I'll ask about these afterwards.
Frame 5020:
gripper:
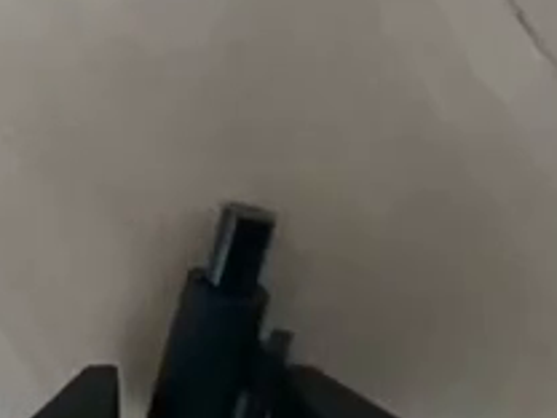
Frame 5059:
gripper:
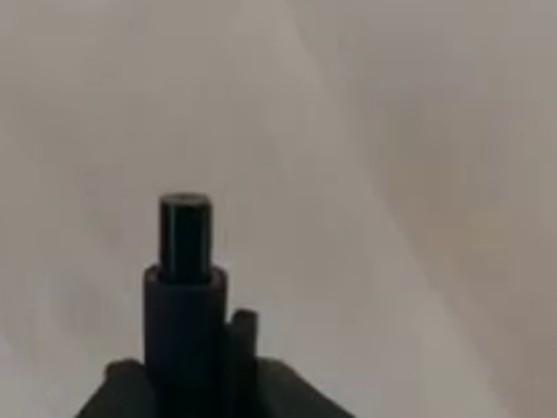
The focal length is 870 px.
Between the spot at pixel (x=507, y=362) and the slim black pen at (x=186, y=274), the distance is 0.08 m.
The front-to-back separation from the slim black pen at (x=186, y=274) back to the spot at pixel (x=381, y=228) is 0.06 m.
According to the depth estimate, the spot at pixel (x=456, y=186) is 0.15 m from the camera.
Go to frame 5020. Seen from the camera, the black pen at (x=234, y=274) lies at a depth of 0.10 m.
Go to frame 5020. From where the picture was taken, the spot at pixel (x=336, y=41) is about 0.10 m away.
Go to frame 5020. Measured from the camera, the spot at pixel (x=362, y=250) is 0.10 m away.
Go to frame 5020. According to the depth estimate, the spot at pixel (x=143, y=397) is 0.11 m from the camera.
